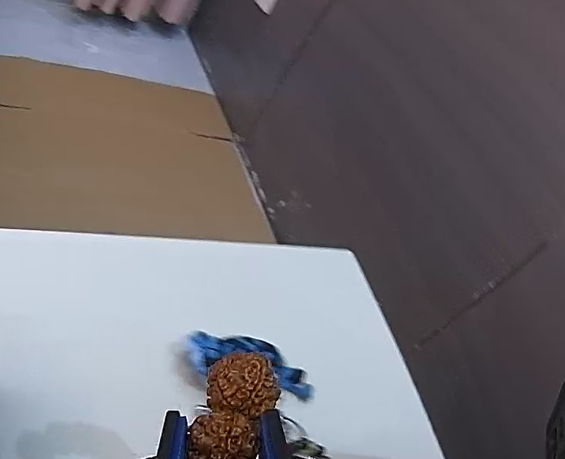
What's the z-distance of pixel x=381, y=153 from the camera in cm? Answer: 93.8
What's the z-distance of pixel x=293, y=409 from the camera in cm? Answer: 31.4
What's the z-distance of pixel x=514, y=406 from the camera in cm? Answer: 64.4
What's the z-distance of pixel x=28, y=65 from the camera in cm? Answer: 115.1
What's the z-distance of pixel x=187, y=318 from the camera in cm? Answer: 31.8
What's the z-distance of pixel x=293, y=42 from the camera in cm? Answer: 120.0
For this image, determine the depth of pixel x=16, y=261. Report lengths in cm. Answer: 27.2
